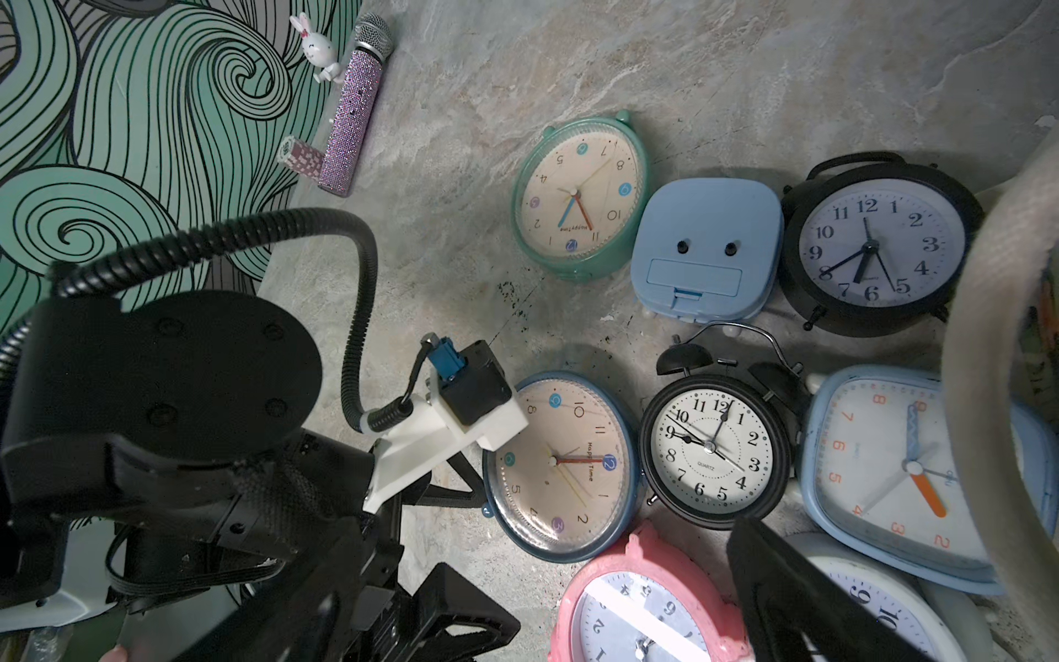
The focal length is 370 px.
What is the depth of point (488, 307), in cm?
36.6
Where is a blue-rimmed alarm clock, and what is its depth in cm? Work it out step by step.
Pixel: (711, 224)
Edges: (694, 321), (719, 178)
Size in pixels = √((719 − 694)² + (321 − 178)²) = 145 px
Actual size ≈ 9.3 cm
Depth = focal length × actual size / size in pixels = 370 × 9.3 / 145 = 23.7 cm
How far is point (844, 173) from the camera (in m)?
0.222
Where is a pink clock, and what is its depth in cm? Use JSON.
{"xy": [641, 608], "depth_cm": 22.5}
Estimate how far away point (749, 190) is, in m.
0.242
